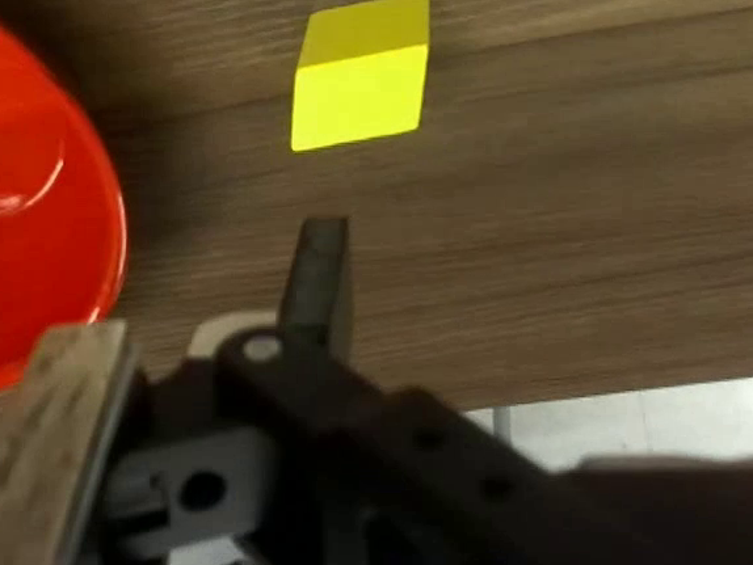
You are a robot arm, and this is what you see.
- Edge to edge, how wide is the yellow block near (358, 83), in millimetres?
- ~35 mm
